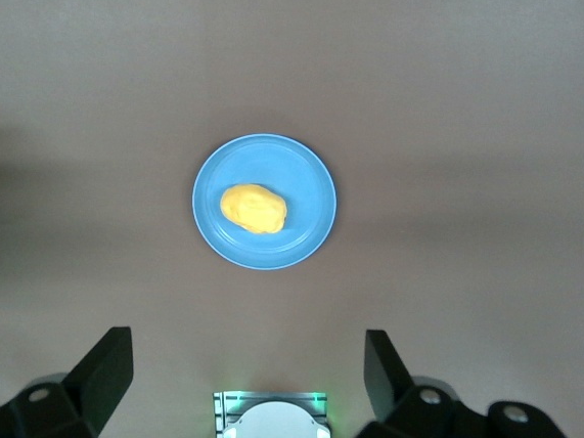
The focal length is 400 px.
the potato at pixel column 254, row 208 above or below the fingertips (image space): Above.
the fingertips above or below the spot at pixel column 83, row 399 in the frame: Above.
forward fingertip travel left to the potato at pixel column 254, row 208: 35.7 centimeters.
